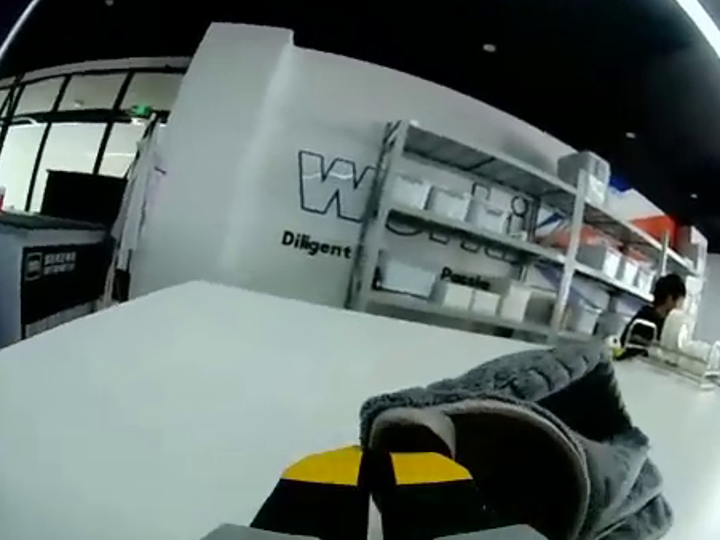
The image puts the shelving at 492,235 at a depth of 2.20 m.
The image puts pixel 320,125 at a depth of 2.49 m.
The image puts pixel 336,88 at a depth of 2.50 m.
